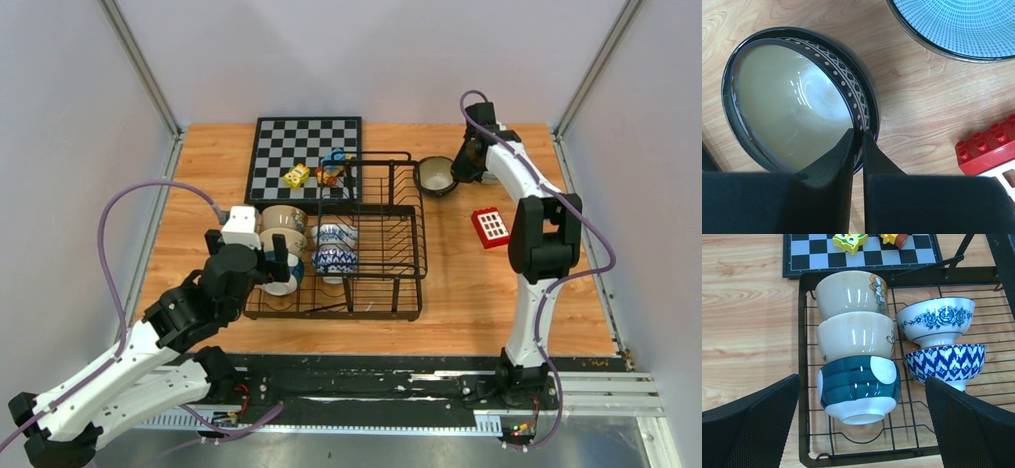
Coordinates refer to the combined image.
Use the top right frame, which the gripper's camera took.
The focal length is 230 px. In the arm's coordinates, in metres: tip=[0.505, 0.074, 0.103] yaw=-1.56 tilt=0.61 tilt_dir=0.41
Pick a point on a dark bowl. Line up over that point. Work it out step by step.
Dark bowl: at (787, 104)
Spot straight below the gripper: (884, 99)
Offset right in the picture ≈ -0.066 m
Offset up in the picture ≈ 0.007 m, after correcting for the viewing angle (in raw pixels, the point is below the landing spot)
Picture right, in the arm's axes = (cos(yaw), sin(yaw)) = (cos(-1.56), sin(-1.56)) = (0.011, -1.000)
Picture up, in the arm's axes = (-sin(yaw), cos(yaw)) = (1.000, 0.011)
Move = offset right × picture right + offset up × picture up = -0.066 × (0.011, -1.000) + 0.007 × (1.000, 0.011) = (0.006, 0.066) m
New position = tip + move = (0.505, 0.074) + (0.006, 0.066) = (0.511, 0.140) m
Distance to move = √(0.006² + 0.066²) = 0.066 m
Lined up already (within 0.02 m)? 0.066 ≥ 0.02, so no
